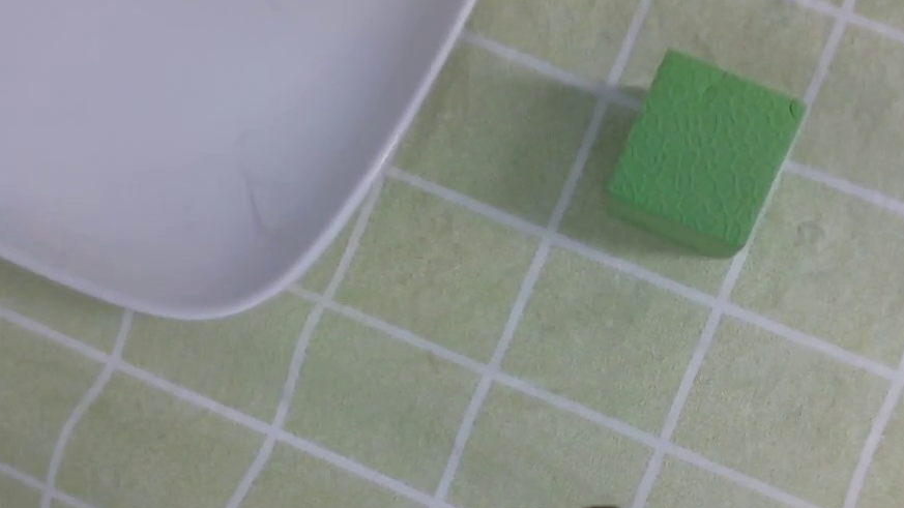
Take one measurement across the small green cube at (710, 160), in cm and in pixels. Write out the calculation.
Physical size ~ 3.4 cm
Edge pixels: (632, 126), (770, 186)
Size in the image = sqrt((770 - 632)**2 + (186 - 126)**2) = 150 px
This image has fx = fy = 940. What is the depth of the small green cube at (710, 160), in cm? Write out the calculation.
Distance from the camera = focal length * physical size / size in the image = 940 * 3.4 / 150 = 21.3 cm
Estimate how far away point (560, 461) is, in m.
0.250
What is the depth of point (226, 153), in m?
0.255
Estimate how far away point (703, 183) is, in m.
0.213
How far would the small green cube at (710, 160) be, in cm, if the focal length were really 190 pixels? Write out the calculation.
Distance from the camera = focal length * physical size / size in the image = 190 * 3.4 / 150 = 4.3 cm
